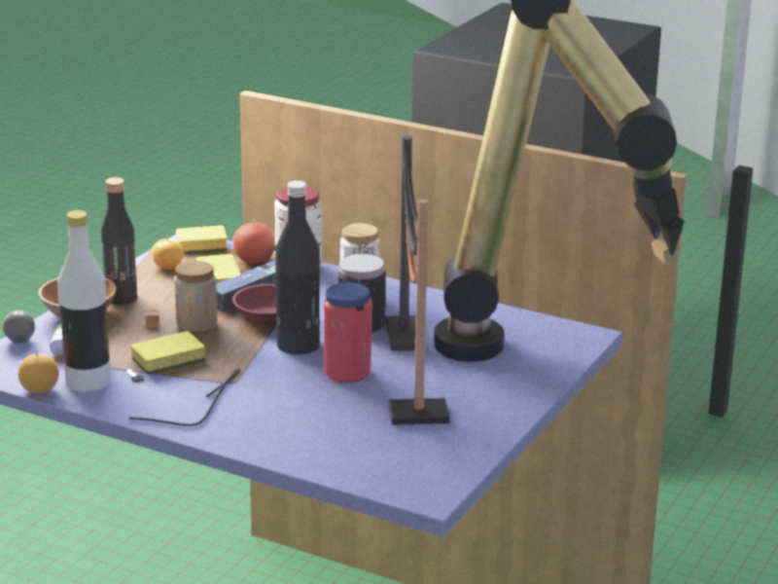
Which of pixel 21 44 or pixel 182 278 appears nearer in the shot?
pixel 182 278

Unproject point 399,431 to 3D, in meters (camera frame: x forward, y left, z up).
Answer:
(2.783, -0.016, -0.222)

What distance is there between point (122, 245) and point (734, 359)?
2311mm

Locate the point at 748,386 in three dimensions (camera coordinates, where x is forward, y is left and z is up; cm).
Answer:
(477.1, -98.1, -25.9)

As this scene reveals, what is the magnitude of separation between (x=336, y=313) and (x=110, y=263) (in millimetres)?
513

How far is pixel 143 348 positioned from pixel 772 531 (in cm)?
180.8

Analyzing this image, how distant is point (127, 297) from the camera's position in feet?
10.459

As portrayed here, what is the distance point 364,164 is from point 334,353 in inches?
28.64

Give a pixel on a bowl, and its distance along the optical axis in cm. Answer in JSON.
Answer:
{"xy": [257, 303], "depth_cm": 318.2}

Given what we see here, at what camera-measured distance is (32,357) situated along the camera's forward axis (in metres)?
2.866

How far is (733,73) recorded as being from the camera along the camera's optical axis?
563.8cm

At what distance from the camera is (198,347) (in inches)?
117.19

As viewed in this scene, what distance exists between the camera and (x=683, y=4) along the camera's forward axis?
6331 millimetres

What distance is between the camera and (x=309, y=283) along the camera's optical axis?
9.749 feet

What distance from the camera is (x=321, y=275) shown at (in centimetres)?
332.0

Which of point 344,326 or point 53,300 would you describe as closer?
point 344,326

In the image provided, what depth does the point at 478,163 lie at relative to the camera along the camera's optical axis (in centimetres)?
290.3
